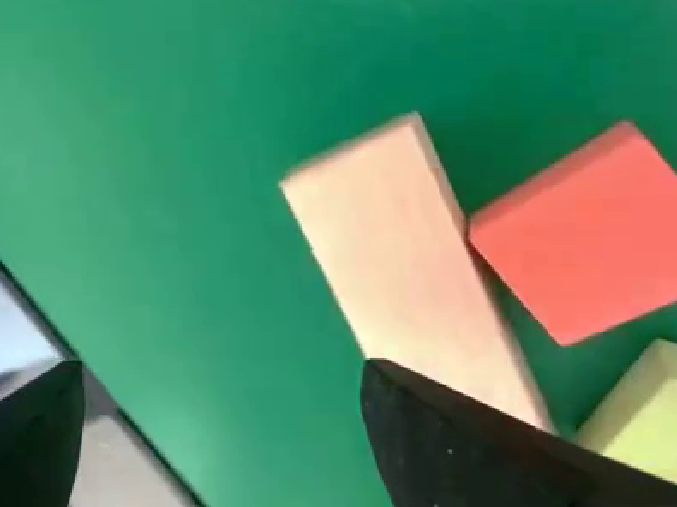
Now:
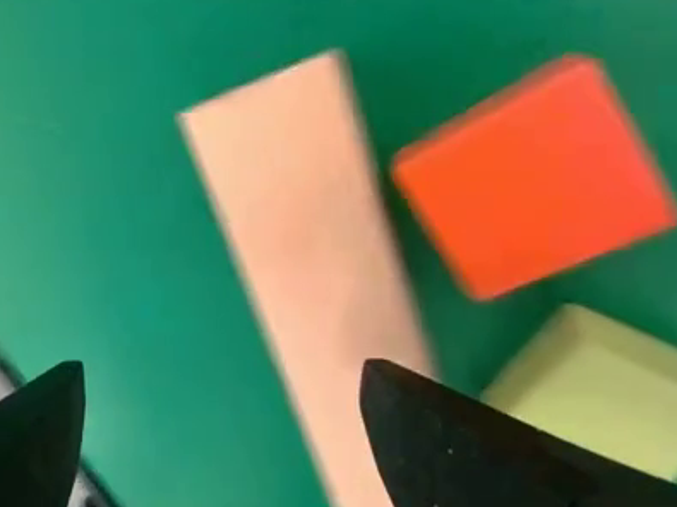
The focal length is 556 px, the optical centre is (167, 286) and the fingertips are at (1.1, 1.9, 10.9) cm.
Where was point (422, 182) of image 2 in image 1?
[496, 244]
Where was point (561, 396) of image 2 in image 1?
[647, 427]
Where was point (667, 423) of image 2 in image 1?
out of view
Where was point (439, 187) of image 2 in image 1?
[521, 249]
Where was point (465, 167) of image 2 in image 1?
[542, 230]
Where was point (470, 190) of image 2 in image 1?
[550, 251]
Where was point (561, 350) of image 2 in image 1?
[648, 383]
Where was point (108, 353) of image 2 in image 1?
[215, 399]
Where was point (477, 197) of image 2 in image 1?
[557, 257]
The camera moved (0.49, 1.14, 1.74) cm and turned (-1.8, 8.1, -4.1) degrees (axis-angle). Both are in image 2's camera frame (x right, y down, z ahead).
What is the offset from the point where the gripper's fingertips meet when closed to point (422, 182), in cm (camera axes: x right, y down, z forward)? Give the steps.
Same point in image 1: (496, 244)
Lens distortion: small
With the camera's turn undone = (496, 244) rotated by (1.8, -8.1, 4.1) degrees = (401, 249)
Disparity in y = 249 - 182 = 67 px
Pixels from centre = 249 - 286 = -37 px
Depth = (focal length · move down - pixels from centre · move ahead) / disparity = (556 · 1.14 - (-37) · 1.74) / 67 = (633.84 - (-64.38)) / 67 = 698.22 / 67 = 10.4 cm
Right of the camera = (x - centre x) · depth / focal length = (422 - 167) · 10.4 / 556 = 4.8 cm
Down from the camera = (y - centre y) · depth / focal length = (182 - 286) · 10.4 / 556 = -1.9 cm
Offset = (right, down, depth) - fingertips = (4.8, -1.9, 10.4) - (1.1, 1.9, 10.9) = (3.7, -3.8, -0.5) cm
If I closed now, would that point be between the fingertips? no
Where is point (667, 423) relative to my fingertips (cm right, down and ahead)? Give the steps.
Same point in image 1: out of view, so can't triangulate
Depth by eye ≈ 10.3 cm
Right of the camera ≈ 9.4 cm
Down from the camera ≈ 2.6 cm
Offset = (right, down, depth) - fingertips = (9.4, 2.6, 10.3) - (1.1, 1.9, 10.9) = (8.3, 0.7, -0.6) cm
If I closed now, would that point be between the fingertips? no
